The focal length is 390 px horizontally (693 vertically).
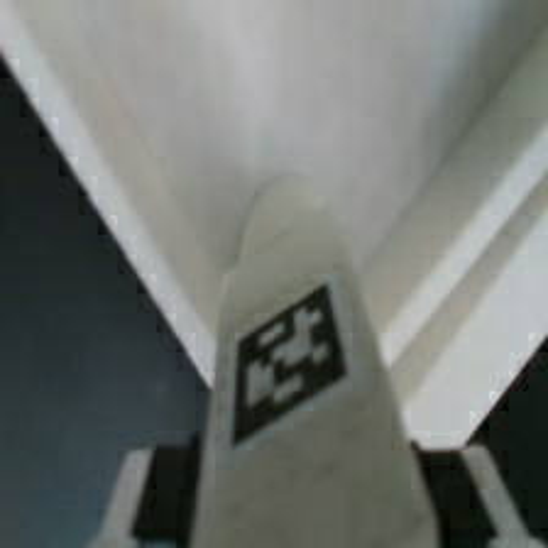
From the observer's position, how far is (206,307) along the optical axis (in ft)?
0.38

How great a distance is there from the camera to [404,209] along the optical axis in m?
0.13

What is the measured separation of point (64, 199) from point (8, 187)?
17mm

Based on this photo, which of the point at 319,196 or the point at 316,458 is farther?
the point at 319,196

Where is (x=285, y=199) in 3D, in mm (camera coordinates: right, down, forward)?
(2, -13, 124)

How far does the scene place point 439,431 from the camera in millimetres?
118

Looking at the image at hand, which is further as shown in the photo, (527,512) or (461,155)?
(527,512)

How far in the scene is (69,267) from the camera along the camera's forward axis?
0.431 ft

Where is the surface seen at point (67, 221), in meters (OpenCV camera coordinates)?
(-0.069, -0.009, 0.128)

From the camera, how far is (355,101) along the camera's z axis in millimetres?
120

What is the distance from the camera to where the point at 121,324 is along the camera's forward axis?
13.7cm

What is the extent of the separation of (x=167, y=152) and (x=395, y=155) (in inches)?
2.84

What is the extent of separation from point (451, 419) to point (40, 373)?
0.14 metres

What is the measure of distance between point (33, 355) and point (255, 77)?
97mm

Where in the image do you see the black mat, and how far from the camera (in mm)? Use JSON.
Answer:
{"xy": [50, 294], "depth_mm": 133}

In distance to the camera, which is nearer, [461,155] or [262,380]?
[262,380]

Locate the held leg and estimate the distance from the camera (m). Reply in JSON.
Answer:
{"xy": [294, 368], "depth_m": 0.070}

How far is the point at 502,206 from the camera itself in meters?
0.11

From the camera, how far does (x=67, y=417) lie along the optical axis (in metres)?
0.14

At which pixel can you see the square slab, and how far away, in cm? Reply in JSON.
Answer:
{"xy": [319, 111], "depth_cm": 12.0}
